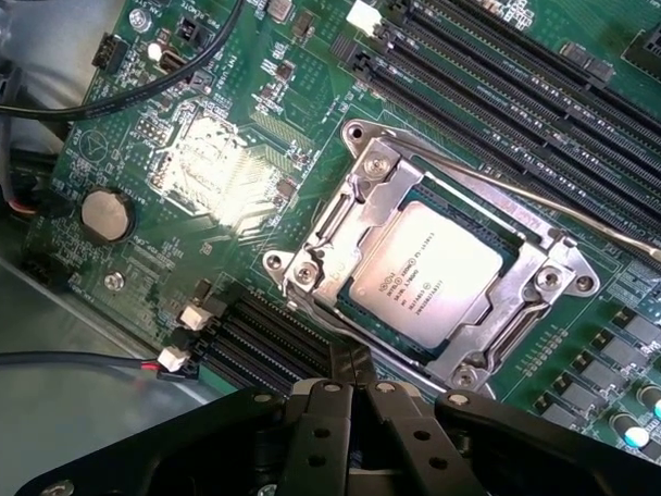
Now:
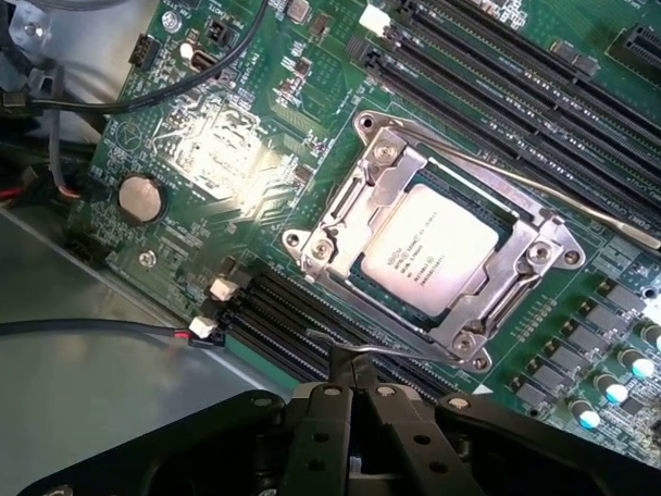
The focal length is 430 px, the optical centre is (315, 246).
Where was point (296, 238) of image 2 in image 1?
[278, 260]
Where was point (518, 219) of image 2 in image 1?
[524, 240]
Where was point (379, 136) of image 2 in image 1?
[370, 148]
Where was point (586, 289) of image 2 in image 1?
[600, 319]
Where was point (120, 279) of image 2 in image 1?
[83, 303]
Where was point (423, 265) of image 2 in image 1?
[419, 292]
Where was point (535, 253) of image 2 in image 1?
[544, 279]
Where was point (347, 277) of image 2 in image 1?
[334, 304]
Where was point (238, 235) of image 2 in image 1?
[214, 256]
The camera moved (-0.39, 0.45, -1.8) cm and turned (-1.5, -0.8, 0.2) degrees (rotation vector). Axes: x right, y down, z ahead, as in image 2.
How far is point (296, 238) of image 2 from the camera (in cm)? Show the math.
Match in image 1: (278, 260)
Lens distortion: small
With the camera's turn undone = (278, 260) rotated by (1.5, 0.8, -0.2) degrees = (284, 249)
Disparity in x = 284 - 296 = -12 px
Pixels from centre = 284 - 315 = -31 px
Depth = (focal length · move right - pixels from centre · move ahead) / disparity = (430 · (-0.39) - (-31) · (-1.8)) / (-12) = (-167.7 - 55.8) / (-12) = -223.5 / (-12) = 18.6 cm
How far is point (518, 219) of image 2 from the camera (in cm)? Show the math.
Match in image 1: (524, 240)
Lens distortion: small
With the camera's turn undone = (524, 240) rotated by (1.5, 0.8, -0.2) degrees = (532, 228)
Disparity in x = 532 - 518 = 14 px
Pixels from centre = 532 - 315 = 217 px
Depth = (focal length · move right - pixels from centre · move ahead) / disparity = (430 · (-0.39) - 217 · (-1.8)) / 14 = (-167.7 - (-390.6)) / 14 = 222.9 / 14 = 15.9 cm
